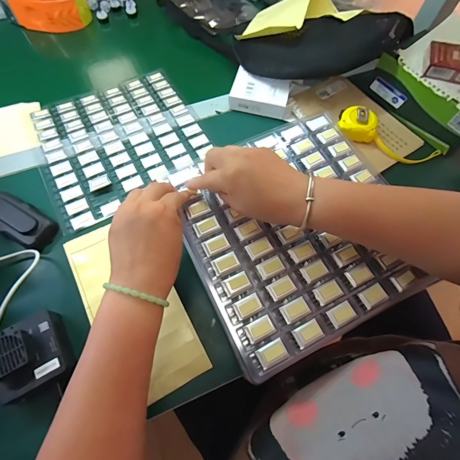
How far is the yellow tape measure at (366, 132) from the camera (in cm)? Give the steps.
Opposite edges: (341, 110), (428, 160)
True span: about 16.5 cm
Apparent span = sqrt((428 - 341)^2 + (160 - 110)^2) = 100 px
Focal length: about 290 px
Depth = focal length * true span / apparent span = 290 * 16.5 / 100 = 47.9 cm
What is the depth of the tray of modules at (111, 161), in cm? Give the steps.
Opposite edges: (48, 185), (199, 125)
True span: about 27.0 cm
Apparent span = sqrt((199 - 48)^2 + (185 - 125)^2) = 162 px
Depth = focal length * true span / apparent span = 290 * 27.0 / 162 = 48.3 cm
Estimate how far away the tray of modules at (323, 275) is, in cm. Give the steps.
Opposite edges: (244, 141), (342, 333)
True span: about 26.5 cm
Apparent span = sqrt((342 - 244)^2 + (333 - 141)^2) = 216 px
Depth = focal length * true span / apparent span = 290 * 26.5 / 216 = 35.6 cm
